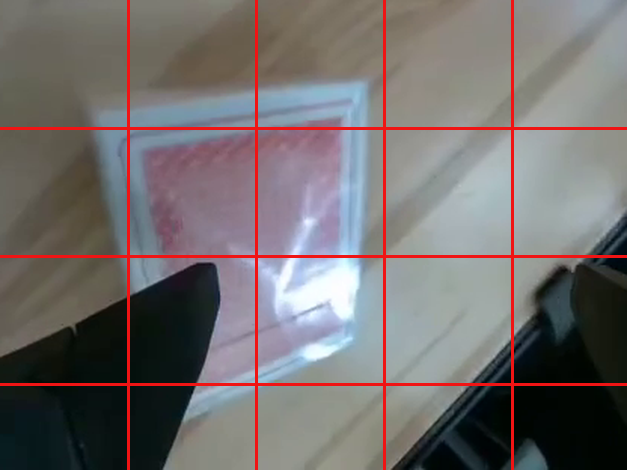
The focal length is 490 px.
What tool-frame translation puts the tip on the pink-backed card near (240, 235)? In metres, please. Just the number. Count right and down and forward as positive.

-0.042, -0.002, 0.026

